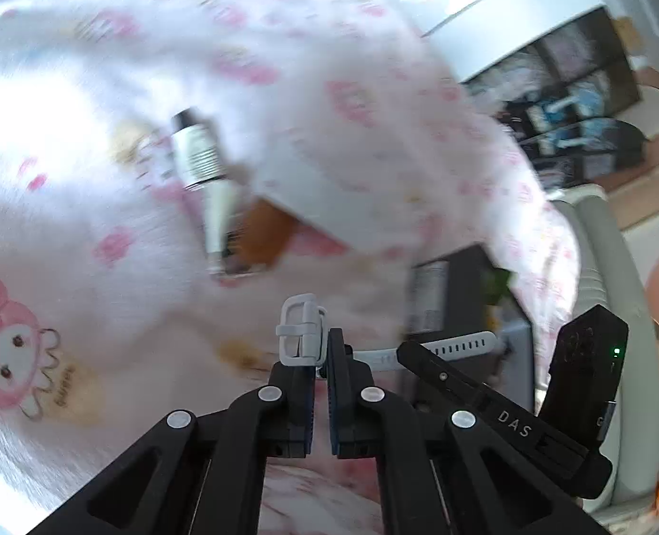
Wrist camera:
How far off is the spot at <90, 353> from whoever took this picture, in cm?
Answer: 11.7
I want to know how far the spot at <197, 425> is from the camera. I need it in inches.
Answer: 2.5
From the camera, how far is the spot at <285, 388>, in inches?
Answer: 3.2
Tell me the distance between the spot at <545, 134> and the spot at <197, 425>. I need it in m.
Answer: 2.411
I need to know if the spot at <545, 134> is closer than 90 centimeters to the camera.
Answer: no
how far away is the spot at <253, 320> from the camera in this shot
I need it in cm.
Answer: 21.7
